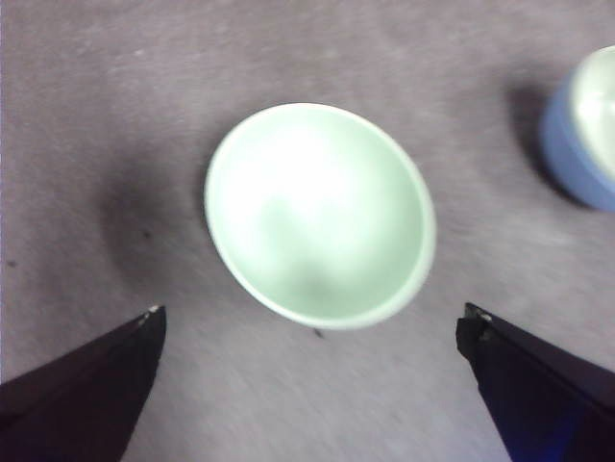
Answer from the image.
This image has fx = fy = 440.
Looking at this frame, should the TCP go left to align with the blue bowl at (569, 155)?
no
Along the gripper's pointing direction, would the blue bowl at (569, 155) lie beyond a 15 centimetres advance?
yes
